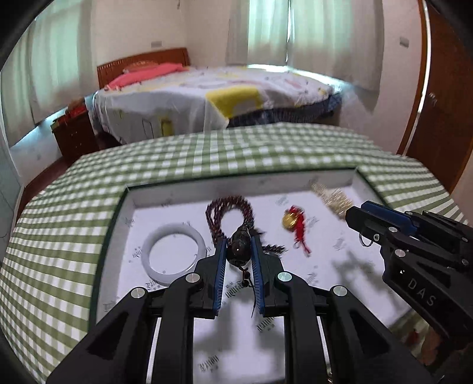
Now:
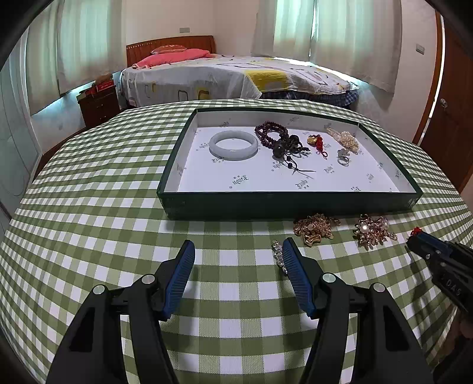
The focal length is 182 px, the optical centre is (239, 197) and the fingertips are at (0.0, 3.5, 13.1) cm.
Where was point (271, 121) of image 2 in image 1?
[227, 196]
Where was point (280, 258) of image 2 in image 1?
out of view
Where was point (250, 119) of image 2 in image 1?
[200, 190]
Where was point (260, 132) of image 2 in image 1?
[211, 218]
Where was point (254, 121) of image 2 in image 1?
[206, 193]
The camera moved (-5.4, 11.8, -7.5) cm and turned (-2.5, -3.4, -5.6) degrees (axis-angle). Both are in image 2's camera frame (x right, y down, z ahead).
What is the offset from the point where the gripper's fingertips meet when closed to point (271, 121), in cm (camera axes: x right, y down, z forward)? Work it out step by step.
Match in image 1: (227, 196)
Lens distortion: too large to triangulate
Estimated depth ≈ 29.9 cm
Right of the camera ≈ 5.8 cm
Down from the camera ≈ -13.5 cm
Offset = (right, down, depth) - fingertips = (5.8, -13.5, 29.9) - (0.0, 3.5, 13.1) = (5.8, -17.0, 16.8) cm
Would closing now pinch that exact spot? no
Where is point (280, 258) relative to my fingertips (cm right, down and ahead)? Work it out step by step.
Match in image 1: out of view, so can't triangulate
Estimated depth ≈ 13.8 cm
Right of the camera ≈ 3.3 cm
Down from the camera ≈ 4.9 cm
Offset = (right, down, depth) - fingertips = (3.3, 4.9, 13.8) - (0.0, 3.5, 13.1) = (3.3, 1.4, 0.7) cm
Would closing now pinch that exact spot? maybe
